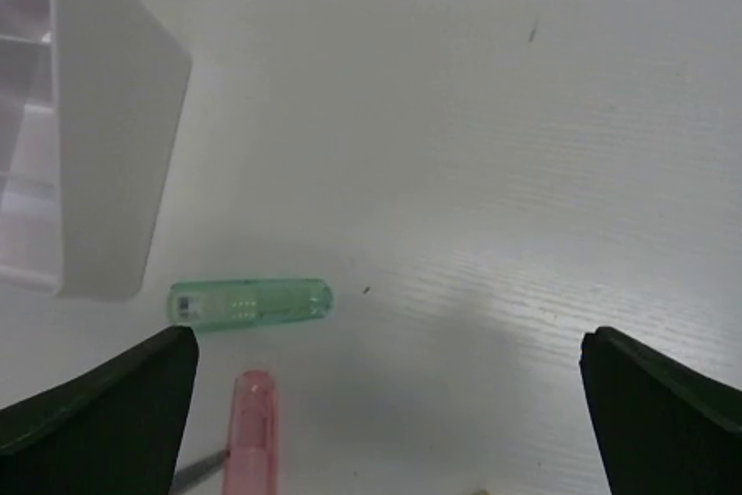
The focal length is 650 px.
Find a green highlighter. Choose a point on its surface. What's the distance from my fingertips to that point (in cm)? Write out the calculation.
Where the fingertips would meet: at (387, 341), depth ≈ 14.9 cm
Green highlighter: at (201, 304), depth ≈ 33.2 cm
Forward = object depth − fingertip depth = 33.2 − 14.9 = 18.3 cm
Right of the fingertips ≈ -9.8 cm
Down from the fingertips ≈ 0.8 cm
Straight-line distance = √(forward² + right² + down²) = √(18.3² + (-9.8)² + 0.8²) = 20.8 cm
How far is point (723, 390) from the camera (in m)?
0.103
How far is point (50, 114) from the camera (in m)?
0.361
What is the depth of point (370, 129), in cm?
34.7
